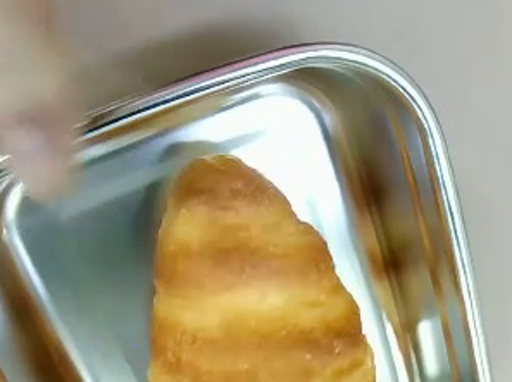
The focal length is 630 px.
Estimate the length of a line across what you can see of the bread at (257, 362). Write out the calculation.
Actual size ≈ 5.8 cm
Opposite edges: (150, 356), (375, 369)
Size in the image = √((375 − 150)² + (369 − 356)²) = 225 px
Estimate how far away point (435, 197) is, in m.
0.143
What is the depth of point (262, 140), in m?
0.181
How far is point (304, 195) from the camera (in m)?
0.189
